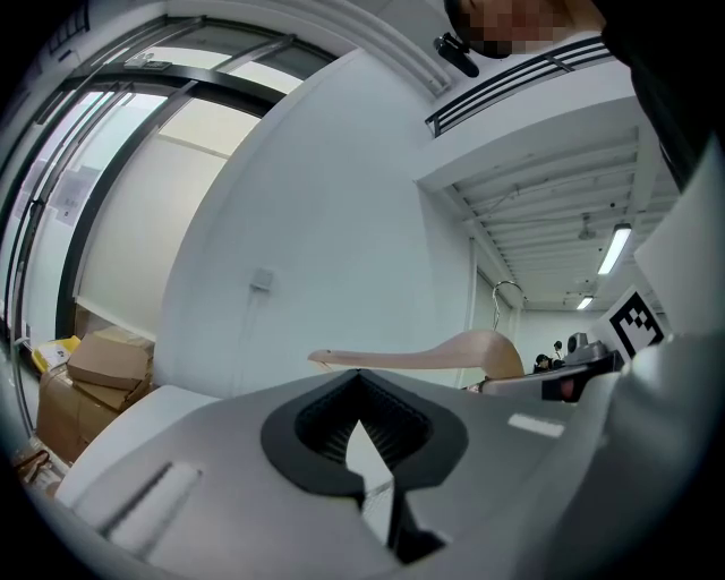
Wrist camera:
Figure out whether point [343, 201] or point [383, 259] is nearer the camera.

point [343, 201]

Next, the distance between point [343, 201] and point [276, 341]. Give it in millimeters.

812 millimetres

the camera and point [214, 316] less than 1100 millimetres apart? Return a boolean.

true

